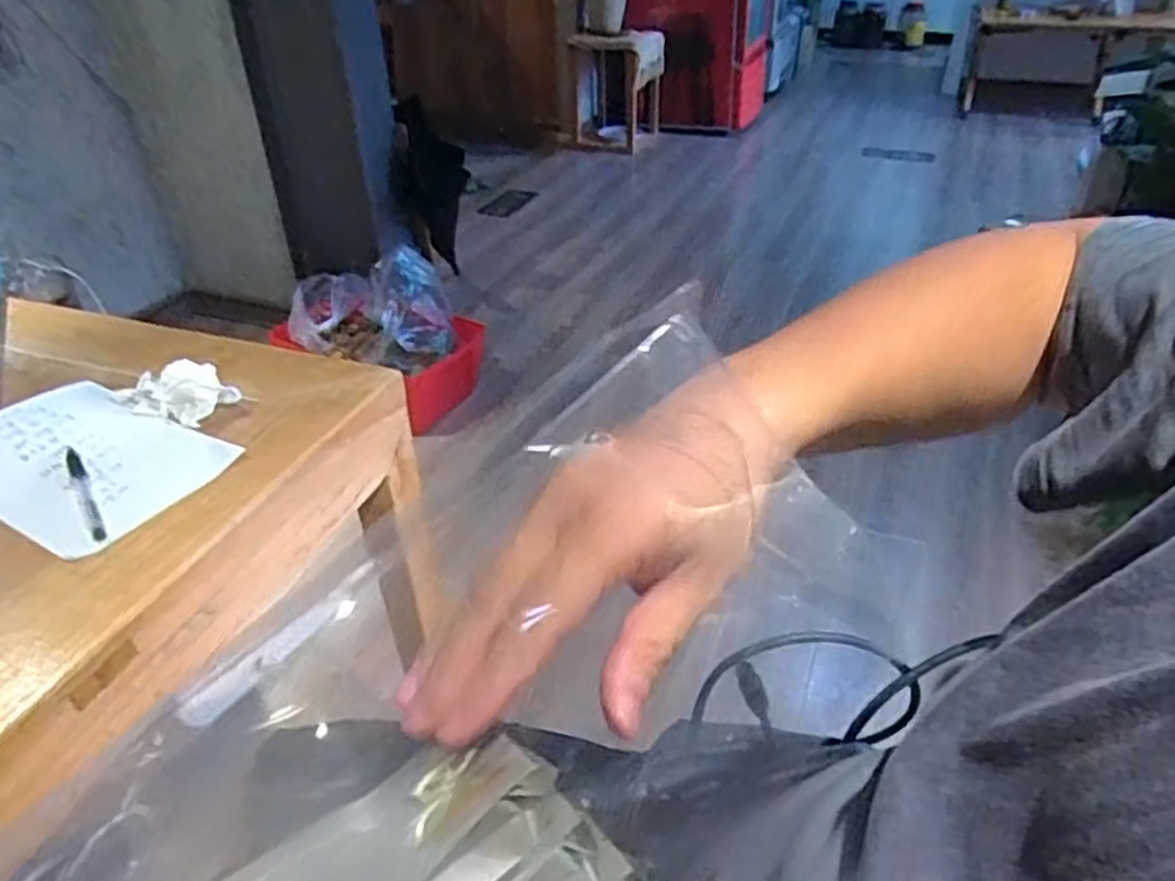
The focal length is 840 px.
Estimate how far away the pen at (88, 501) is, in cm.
64.2
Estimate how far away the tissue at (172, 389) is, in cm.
74.4
